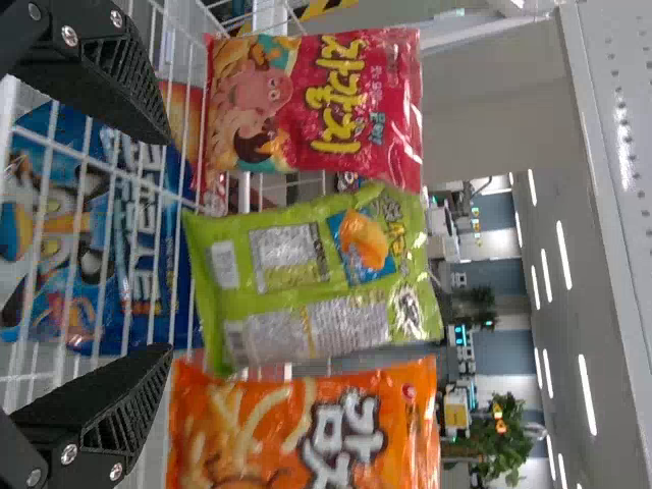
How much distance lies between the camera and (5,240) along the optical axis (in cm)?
36.1

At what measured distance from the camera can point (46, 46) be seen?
0.323ft

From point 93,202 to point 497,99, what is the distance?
1.517 metres

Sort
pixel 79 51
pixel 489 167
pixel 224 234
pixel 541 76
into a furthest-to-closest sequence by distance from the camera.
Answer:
pixel 489 167
pixel 541 76
pixel 224 234
pixel 79 51

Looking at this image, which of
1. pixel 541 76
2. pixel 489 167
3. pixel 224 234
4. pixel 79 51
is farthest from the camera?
pixel 489 167

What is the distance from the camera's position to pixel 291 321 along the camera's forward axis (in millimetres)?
359

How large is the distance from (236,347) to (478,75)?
4.923 ft

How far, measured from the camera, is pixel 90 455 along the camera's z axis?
0.105 m

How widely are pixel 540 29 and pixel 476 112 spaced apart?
0.348m

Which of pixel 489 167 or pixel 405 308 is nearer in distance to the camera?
pixel 405 308

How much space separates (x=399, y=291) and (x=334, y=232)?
0.274ft

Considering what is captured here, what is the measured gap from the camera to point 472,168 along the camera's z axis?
6.538 ft

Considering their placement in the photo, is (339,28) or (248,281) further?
(339,28)

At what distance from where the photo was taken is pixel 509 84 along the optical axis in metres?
1.466

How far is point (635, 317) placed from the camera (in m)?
0.302

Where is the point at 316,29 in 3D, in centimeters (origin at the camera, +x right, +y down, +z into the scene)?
(-6.5, -98.0, 183.1)

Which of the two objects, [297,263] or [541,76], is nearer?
[297,263]

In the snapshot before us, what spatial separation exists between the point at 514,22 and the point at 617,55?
0.100 metres

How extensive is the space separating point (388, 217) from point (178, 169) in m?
0.210

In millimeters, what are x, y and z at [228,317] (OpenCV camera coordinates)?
(-91, 68, 360)

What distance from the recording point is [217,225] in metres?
0.353

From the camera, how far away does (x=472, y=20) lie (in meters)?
0.401

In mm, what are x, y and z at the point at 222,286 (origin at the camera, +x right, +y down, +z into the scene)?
(-95, 40, 355)
